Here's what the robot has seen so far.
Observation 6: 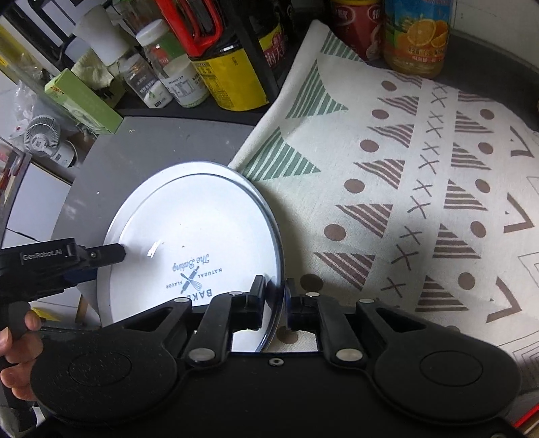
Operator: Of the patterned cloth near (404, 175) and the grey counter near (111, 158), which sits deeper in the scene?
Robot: the grey counter
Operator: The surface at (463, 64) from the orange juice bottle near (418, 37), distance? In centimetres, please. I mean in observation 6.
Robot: 9.3 cm
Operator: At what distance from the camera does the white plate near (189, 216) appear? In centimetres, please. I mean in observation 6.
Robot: 19.7 cm
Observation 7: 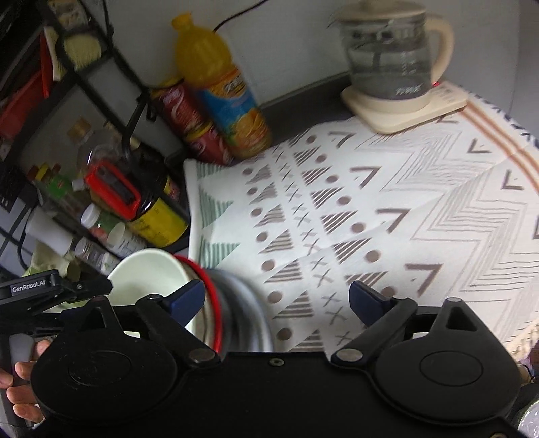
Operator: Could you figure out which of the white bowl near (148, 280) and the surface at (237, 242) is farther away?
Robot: the surface at (237, 242)
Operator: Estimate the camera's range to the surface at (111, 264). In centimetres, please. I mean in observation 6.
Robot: 19.1 cm
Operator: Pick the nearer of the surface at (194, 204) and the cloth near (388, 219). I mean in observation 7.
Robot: the cloth near (388, 219)
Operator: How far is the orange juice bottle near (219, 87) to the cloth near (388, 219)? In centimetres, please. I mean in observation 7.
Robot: 28.8 cm
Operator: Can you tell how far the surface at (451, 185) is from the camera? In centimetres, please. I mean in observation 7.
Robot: 26.3 cm
